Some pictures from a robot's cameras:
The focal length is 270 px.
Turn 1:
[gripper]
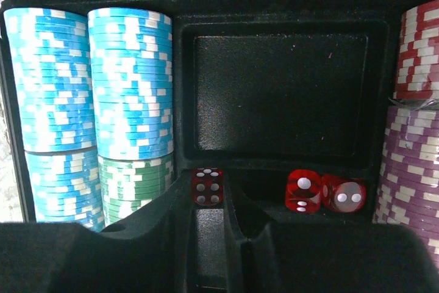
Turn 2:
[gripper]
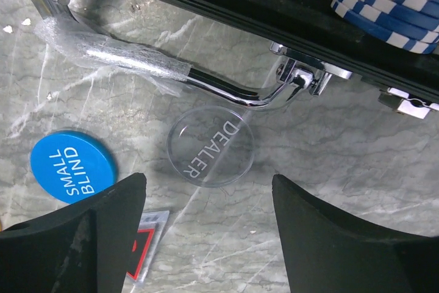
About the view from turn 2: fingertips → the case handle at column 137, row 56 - 7.3 cm
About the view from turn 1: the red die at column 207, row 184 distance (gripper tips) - 0.9 cm
